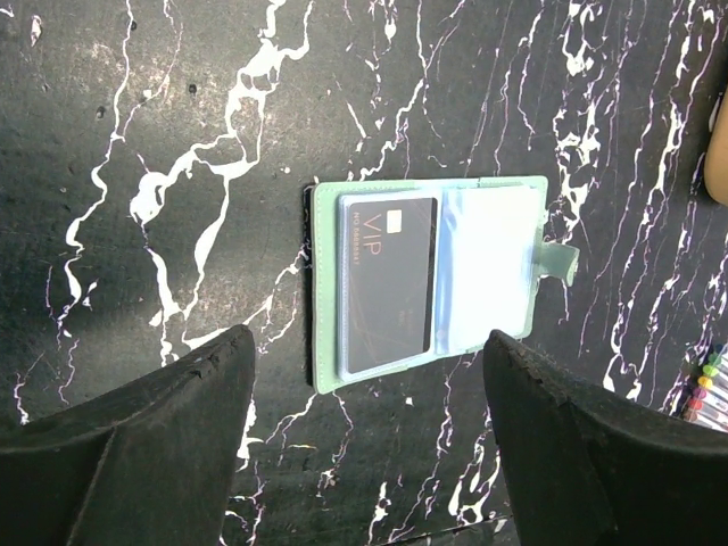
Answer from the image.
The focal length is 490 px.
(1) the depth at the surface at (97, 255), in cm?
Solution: 18.6 cm from the camera.
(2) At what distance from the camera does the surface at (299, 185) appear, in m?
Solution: About 0.222 m.
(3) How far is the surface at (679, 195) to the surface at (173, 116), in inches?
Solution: Straight line: 15.1 in.
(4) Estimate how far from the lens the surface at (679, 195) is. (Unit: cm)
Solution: That's 38.9 cm.
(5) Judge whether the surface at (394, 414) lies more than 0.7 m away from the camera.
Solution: no
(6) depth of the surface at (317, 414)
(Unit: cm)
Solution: Roughly 25.6 cm from the viewpoint.
